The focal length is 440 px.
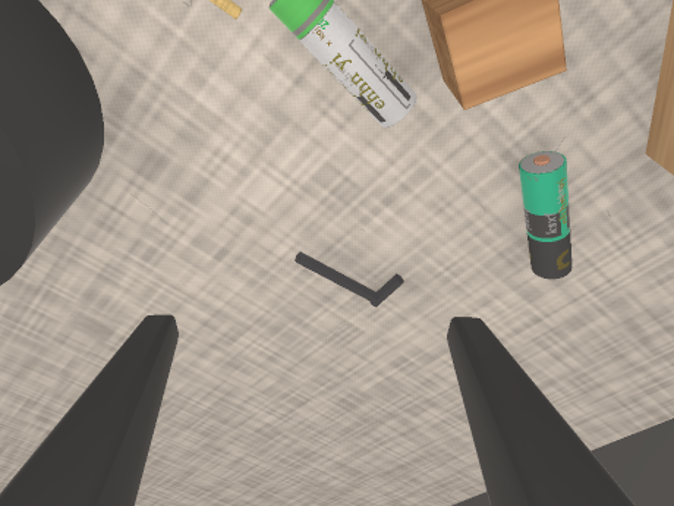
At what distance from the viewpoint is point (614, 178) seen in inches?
6.66

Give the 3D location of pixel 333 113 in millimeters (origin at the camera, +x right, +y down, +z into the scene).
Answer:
(-2, -47, 148)

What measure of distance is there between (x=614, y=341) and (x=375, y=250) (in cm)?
13.0

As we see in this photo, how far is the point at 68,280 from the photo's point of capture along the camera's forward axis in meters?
0.191

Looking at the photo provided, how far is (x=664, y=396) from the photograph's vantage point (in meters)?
0.258

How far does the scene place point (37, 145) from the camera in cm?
10.8

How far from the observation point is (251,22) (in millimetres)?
128

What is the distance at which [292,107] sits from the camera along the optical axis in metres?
0.146

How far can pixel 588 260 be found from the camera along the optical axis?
0.194 meters

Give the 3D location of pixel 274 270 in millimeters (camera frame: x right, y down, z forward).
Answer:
(-28, 7, 192)

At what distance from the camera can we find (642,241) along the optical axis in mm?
189

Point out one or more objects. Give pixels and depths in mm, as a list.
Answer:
- block [497, 30]: 110 mm
- hex key [349, 282]: 192 mm
- battery [342, 47]: 121 mm
